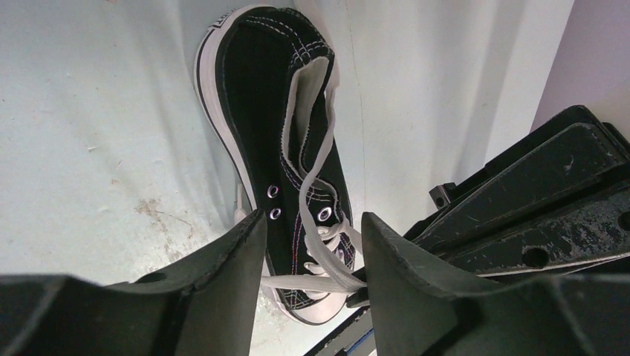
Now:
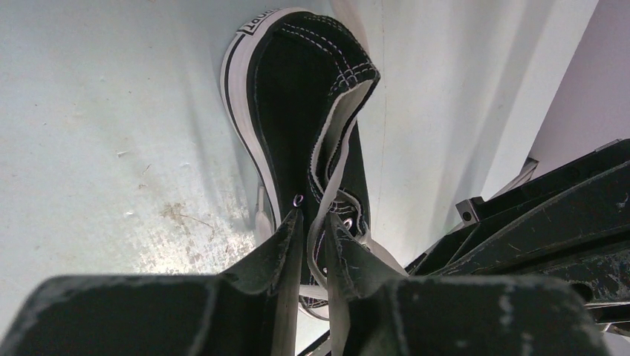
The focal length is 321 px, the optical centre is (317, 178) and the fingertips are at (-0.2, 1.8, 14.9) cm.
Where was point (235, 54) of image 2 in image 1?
[204, 47]
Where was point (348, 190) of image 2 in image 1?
[324, 178]
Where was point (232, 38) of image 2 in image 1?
[204, 34]
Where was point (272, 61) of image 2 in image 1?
[237, 49]
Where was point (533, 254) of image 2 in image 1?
[492, 223]
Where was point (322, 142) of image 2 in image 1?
[291, 125]
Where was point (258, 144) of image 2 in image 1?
[230, 133]
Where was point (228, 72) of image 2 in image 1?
[199, 65]
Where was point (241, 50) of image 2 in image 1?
[210, 42]
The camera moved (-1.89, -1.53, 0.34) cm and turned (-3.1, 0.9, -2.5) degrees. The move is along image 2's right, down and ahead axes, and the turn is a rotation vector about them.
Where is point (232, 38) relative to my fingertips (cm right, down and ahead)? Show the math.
In image 1: (204, 34)
Lens distortion: small
Without the rotation = (204, 34) rotated by (3.1, -0.9, 2.5) degrees = (202, 7)
Disparity in y = 7 − 38 = -31 px
Pixels from centre = 7 − 178 = -171 px
Depth = (focal length × move down − pixels from centre × move ahead) / disparity = (321 × (-1.53) − (-171) × 0.34) / (-31) = (-491.13 − (-58.14)) / (-31) = -432.99 / (-31) = 14.0 cm
Right of the camera = (x − centre x) × depth / focal length = (232 − 317) × 14.0 / 321 = -3.7 cm
Down from the camera = (y − centre y) × depth / focal length = (38 − 178) × 14.0 / 321 = -6.1 cm
Offset = (right, down, depth) − fingertips = (-3.7, -6.1, 14.0) − (-0.2, 1.8, 14.9) = (-3.5, -7.9, -0.9) cm
Between the fingers? no
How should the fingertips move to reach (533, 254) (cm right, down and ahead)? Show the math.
In image 1: (492, 223)
Lens distortion: small
Without the rotation = (492, 223) rotated by (3.1, -0.9, 2.5) degrees = (483, 212)
Disparity in x = 483 − 533 = -50 px
Pixels from centre = 483 − 317 = 166 px
Depth = (focal length × move right − pixels from centre × move ahead) / disparity = (321 × (-1.89) − 166 × 0.34) / (-50) = (-606.69 − 56.44) / (-50) = -663.13 / (-50) = 13.3 cm
Right of the camera ≈ 9.1 cm
Down from the camera ≈ 3.2 cm
Offset = (right, down, depth) − fingertips = (9.1, 3.2, 13.3) − (-0.2, 1.8, 14.9) = (9.3, 1.4, -1.6) cm
Between the fingers? no
